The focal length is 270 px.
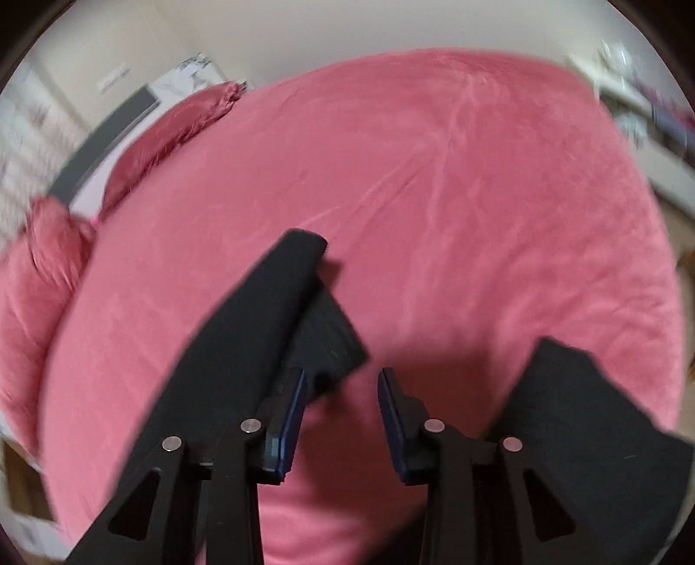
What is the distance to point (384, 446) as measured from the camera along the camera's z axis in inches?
4.99

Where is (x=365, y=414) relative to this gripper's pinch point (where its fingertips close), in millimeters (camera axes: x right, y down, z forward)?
(11, 27, 9)

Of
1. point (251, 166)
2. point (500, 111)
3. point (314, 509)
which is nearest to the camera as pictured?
point (314, 509)

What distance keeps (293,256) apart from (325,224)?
55mm

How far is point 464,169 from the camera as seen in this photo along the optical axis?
0.201m

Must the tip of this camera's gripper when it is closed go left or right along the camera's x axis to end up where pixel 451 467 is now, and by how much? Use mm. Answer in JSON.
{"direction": "right", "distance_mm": 28}

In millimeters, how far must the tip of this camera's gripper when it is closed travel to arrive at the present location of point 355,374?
25

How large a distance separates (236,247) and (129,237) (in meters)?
0.417

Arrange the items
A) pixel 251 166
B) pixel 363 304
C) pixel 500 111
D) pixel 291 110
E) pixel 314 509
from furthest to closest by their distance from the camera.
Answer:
pixel 291 110 → pixel 251 166 → pixel 500 111 → pixel 363 304 → pixel 314 509

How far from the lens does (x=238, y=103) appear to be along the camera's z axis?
26.53 inches

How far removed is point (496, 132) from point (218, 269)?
332 millimetres

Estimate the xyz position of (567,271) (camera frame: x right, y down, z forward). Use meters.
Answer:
(0.155, -0.020, 0.134)

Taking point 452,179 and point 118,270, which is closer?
point 452,179

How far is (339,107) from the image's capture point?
0.342 metres

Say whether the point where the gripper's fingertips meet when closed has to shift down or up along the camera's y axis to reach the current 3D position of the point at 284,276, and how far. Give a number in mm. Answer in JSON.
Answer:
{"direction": "up", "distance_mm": 53}

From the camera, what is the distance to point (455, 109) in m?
0.252

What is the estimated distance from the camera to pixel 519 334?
0.131 meters

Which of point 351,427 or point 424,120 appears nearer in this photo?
point 351,427

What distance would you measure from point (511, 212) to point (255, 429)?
21.3 cm

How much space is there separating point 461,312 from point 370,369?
0.212ft

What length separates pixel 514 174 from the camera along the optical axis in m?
0.182

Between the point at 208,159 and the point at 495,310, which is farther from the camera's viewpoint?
the point at 208,159

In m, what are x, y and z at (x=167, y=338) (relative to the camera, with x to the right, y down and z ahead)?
(-0.179, 0.038, 0.228)

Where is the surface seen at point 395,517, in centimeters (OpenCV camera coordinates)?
(2.8, 11.3, 10.3)

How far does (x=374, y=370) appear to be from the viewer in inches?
5.90

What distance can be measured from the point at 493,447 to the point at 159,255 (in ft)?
1.379

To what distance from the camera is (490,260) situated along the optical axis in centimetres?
15.8
